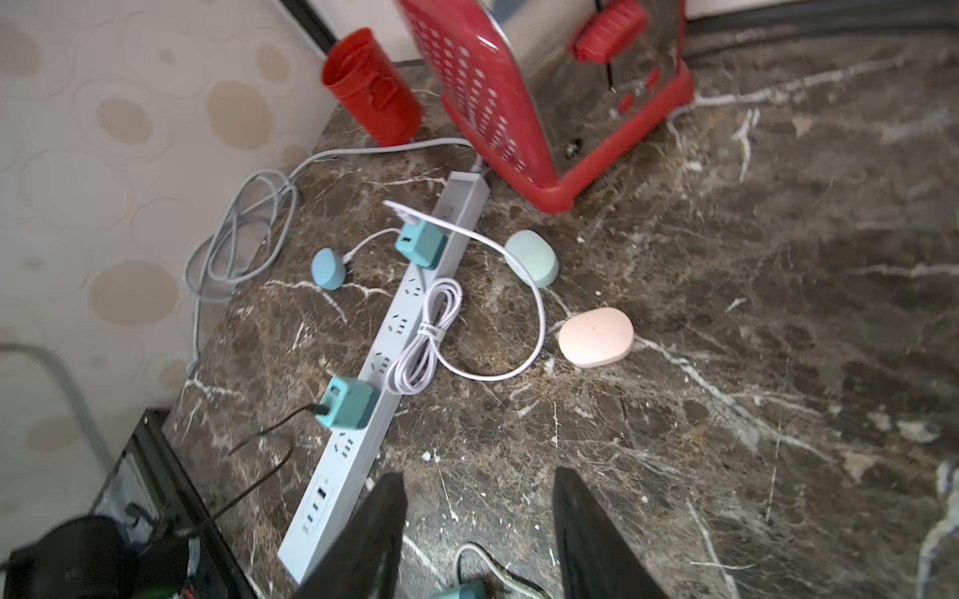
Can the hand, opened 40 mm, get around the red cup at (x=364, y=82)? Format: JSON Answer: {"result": false}
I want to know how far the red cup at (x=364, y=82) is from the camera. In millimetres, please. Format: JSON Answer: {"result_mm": 436}
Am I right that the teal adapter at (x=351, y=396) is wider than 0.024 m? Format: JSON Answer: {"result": true}
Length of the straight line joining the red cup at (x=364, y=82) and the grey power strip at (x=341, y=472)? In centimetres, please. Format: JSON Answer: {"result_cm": 43.8}
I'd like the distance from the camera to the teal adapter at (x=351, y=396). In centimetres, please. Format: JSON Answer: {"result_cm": 31.2}
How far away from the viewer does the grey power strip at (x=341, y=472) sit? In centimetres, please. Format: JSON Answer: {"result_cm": 33.4}
